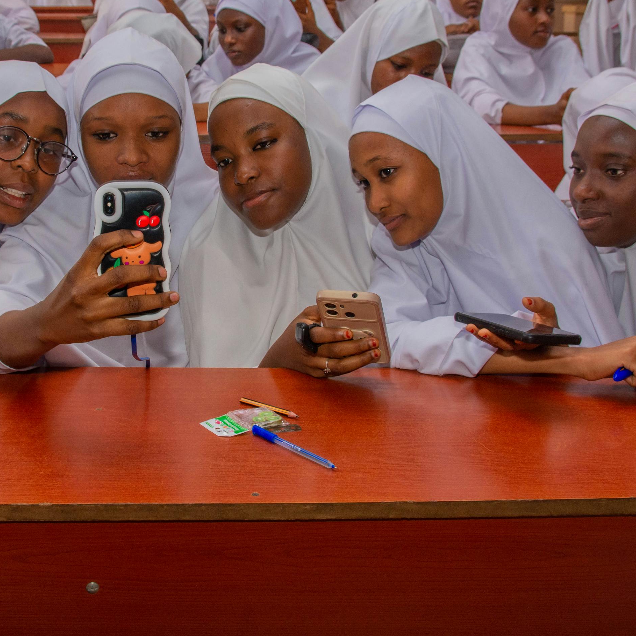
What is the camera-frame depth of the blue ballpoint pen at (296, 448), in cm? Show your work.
Edge pixels: (251, 428), (335, 465)
Physical size across the line of sight ≈ 14.2 cm
Size in the image = √((335 - 251)² + (465 - 428)²) = 92 px
Focal length ≈ 860 px
Distance from the camera = focal length · physical size / size in the image = 860 · 14.2 / 92 = 132.7 cm
